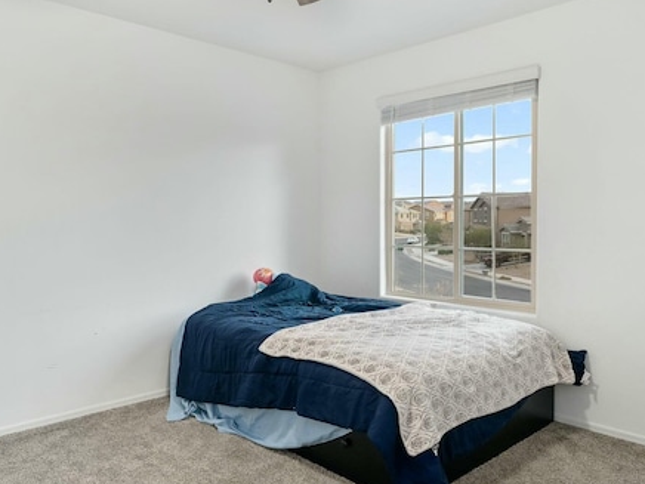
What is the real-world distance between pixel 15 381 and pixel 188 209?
4.68 ft

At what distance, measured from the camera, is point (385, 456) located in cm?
213

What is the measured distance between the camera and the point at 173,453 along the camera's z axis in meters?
2.76

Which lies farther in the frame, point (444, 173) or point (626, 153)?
point (444, 173)

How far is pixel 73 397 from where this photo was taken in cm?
327

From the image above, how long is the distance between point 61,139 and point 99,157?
0.24 m

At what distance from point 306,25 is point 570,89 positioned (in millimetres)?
1635

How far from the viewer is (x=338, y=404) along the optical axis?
238cm

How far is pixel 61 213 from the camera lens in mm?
3199

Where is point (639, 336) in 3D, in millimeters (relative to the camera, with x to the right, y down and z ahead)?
(1655, 493, 2850)

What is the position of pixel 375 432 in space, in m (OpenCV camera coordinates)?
(0.20, 0.74, 2.16)

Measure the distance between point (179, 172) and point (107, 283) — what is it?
0.86 m

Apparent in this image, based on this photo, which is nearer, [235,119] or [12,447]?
[12,447]

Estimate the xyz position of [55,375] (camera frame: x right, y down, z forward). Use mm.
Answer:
(-1517, 756, 3196)

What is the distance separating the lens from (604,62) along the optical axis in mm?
2946

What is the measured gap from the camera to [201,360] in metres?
3.22

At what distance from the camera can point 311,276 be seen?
15.1ft

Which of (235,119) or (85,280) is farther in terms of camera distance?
(235,119)

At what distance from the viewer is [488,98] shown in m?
3.45

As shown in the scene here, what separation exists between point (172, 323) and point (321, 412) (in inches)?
64.0

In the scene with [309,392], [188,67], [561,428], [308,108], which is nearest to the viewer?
[309,392]

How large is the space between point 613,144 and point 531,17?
0.92 metres

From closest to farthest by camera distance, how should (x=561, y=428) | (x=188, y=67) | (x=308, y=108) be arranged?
(x=561, y=428)
(x=188, y=67)
(x=308, y=108)
